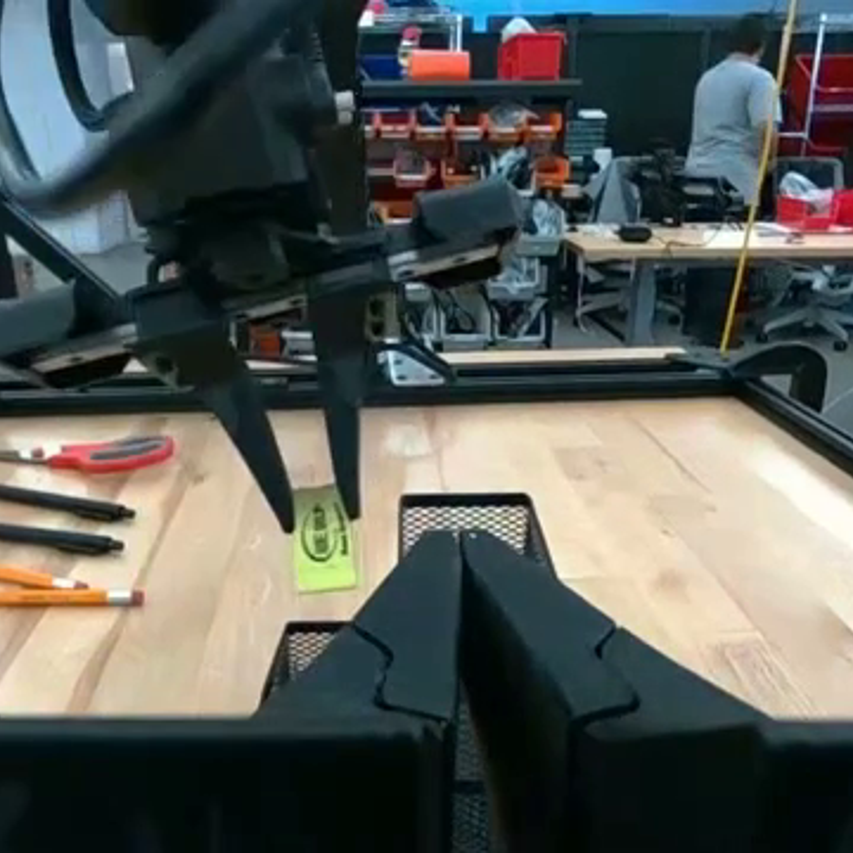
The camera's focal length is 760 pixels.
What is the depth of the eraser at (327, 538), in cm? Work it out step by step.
True size ≈ 2.0 cm
Edges: (294, 541), (353, 536)
Size in the image = √((353 - 294)² + (541 - 536)²) = 59 px
Distance = focal length × true size / size in the image = 760 × 2.0 / 59 = 25.8 cm
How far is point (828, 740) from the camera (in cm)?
3.3
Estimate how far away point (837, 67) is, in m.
3.864
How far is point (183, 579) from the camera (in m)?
0.444
